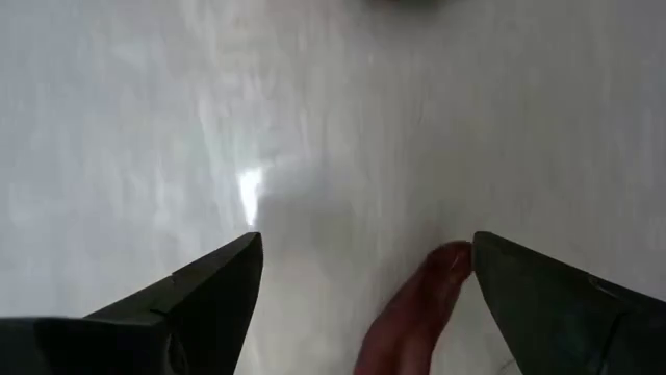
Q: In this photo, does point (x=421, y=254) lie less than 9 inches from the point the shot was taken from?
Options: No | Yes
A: Yes
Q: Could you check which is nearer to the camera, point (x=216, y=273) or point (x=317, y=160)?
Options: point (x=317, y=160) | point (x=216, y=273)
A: point (x=216, y=273)
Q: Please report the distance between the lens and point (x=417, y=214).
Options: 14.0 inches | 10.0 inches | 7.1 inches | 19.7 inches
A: 7.1 inches
